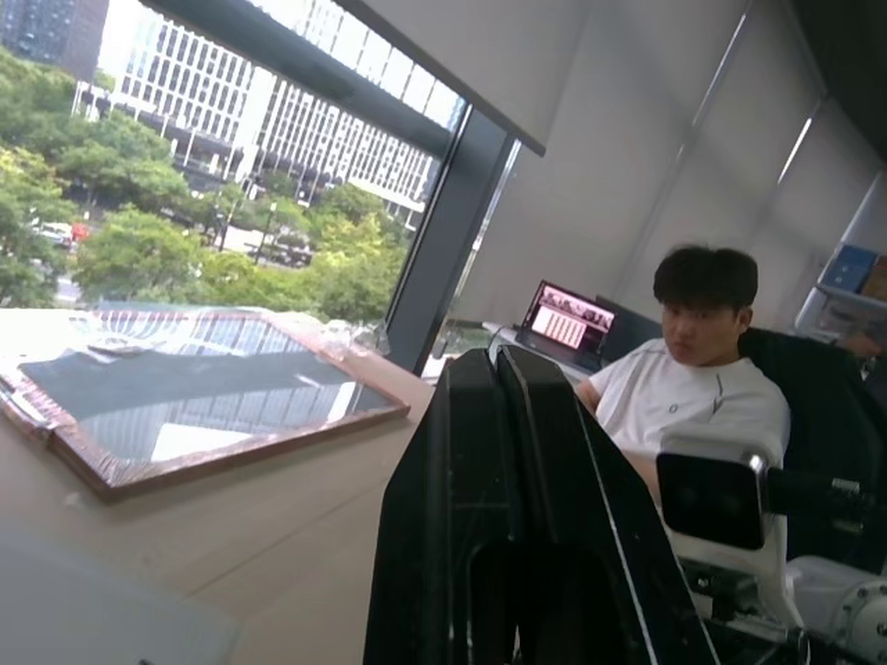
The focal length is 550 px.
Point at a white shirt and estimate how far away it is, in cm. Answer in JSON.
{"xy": [652, 394], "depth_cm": 105.0}
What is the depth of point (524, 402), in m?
0.073
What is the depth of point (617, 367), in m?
1.155
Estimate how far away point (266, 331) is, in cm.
72.9
